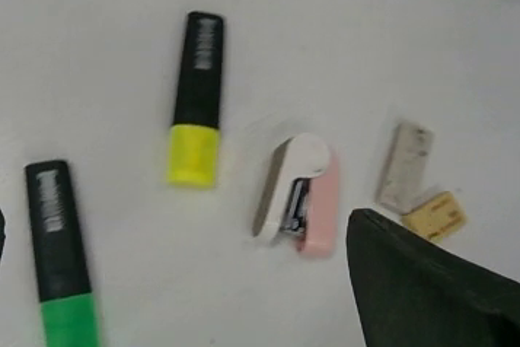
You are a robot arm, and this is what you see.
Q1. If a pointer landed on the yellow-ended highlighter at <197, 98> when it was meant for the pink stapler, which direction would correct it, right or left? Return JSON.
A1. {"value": "right"}

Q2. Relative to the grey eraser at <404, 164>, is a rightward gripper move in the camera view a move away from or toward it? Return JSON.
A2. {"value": "toward"}

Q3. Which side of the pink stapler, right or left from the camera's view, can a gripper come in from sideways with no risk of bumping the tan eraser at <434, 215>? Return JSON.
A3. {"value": "left"}

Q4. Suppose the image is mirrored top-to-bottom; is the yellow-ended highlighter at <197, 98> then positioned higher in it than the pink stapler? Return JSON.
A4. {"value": "no"}

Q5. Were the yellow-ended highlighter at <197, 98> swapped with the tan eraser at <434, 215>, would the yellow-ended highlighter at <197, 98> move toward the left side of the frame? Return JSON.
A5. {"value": "no"}

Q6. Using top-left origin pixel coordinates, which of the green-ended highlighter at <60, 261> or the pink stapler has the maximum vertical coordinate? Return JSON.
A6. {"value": "the green-ended highlighter"}

